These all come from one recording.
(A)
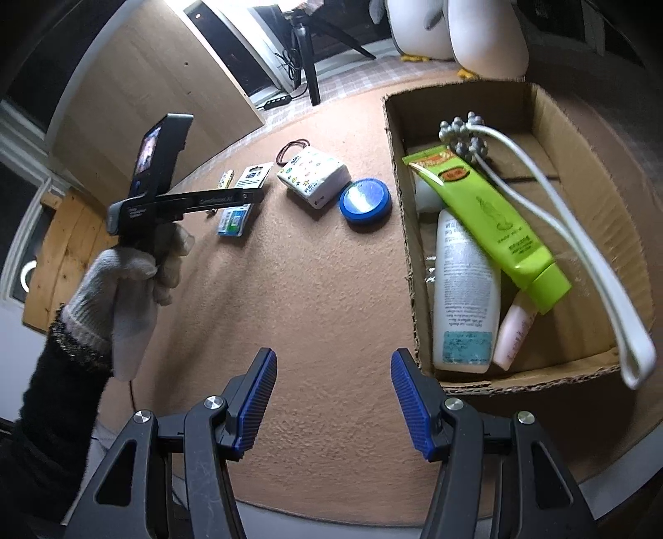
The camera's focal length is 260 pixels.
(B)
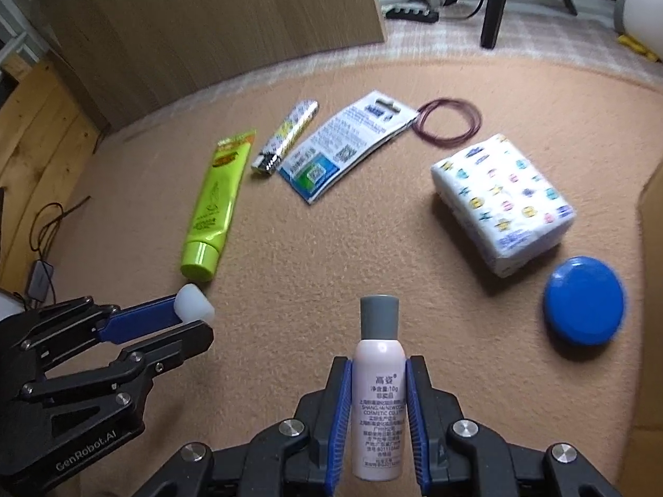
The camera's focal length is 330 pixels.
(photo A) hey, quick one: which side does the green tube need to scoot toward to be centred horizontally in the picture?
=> left
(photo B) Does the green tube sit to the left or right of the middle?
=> left
